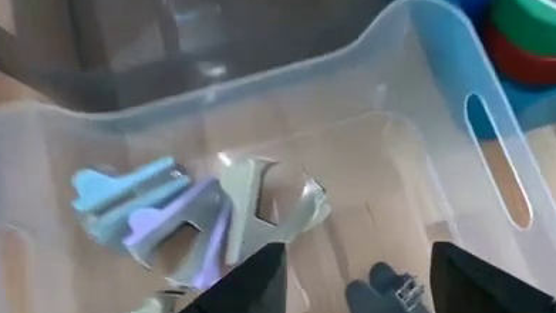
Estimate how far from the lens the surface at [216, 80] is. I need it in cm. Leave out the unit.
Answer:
27.1
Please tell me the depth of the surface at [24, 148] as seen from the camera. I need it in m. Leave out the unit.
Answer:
0.270
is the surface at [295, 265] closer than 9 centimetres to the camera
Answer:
No
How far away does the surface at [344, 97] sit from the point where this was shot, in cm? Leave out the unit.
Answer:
25.7
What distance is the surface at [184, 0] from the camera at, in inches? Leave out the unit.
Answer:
11.6
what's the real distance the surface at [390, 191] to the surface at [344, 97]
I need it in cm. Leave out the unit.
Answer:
5.9
